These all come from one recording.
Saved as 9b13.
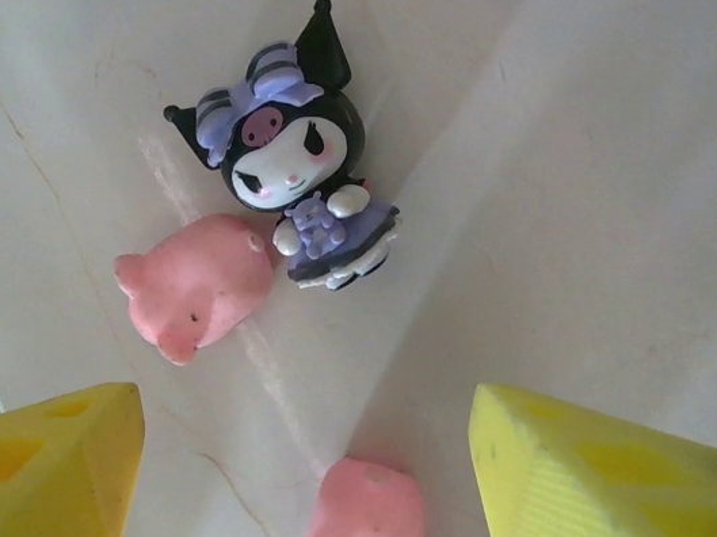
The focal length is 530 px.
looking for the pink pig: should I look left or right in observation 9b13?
Left.
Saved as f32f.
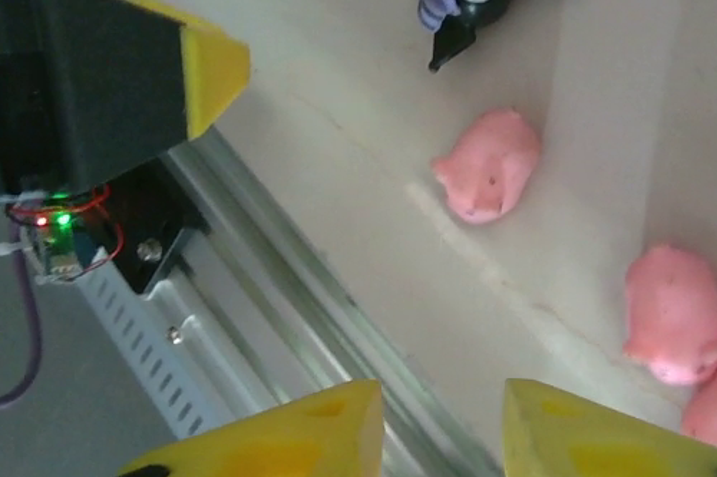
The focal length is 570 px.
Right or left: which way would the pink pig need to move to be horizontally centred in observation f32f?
Left.
